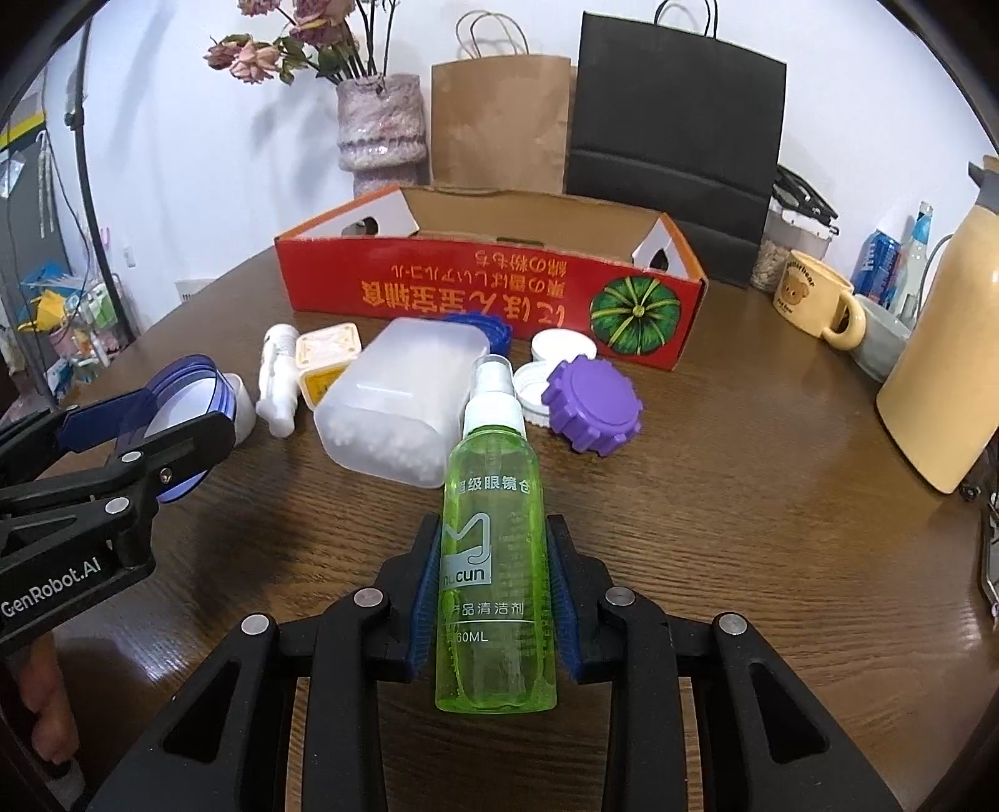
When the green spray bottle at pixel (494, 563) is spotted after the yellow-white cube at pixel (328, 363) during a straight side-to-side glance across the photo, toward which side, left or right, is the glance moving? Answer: Right
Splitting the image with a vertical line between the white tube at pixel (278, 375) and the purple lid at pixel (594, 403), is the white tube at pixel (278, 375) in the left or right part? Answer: Left
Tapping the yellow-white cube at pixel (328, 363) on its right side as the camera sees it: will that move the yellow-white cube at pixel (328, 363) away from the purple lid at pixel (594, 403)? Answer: Yes
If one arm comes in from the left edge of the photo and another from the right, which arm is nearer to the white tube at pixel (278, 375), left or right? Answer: Left
